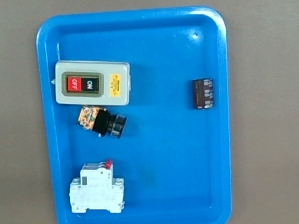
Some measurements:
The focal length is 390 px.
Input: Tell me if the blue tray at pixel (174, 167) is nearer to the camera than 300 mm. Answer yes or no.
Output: no
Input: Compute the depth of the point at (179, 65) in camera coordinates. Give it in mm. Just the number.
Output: 577
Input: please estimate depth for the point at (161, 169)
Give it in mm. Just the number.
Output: 601
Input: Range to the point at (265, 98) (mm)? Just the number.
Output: 589
